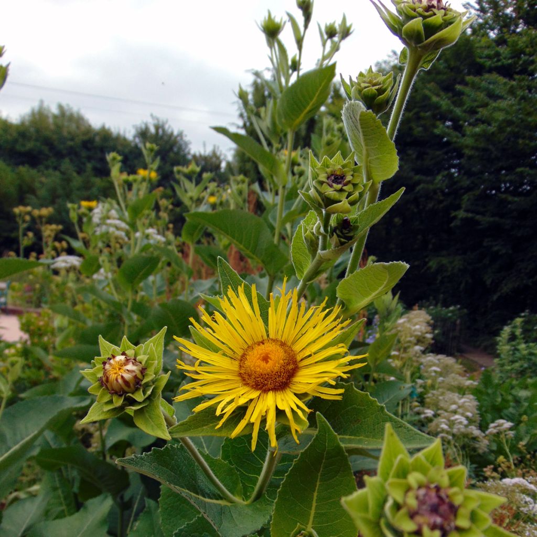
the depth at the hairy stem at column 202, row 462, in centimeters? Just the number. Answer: 27.1
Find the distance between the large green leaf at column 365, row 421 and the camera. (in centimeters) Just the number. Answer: 24.8
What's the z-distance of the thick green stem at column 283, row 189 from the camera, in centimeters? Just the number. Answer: 52.1
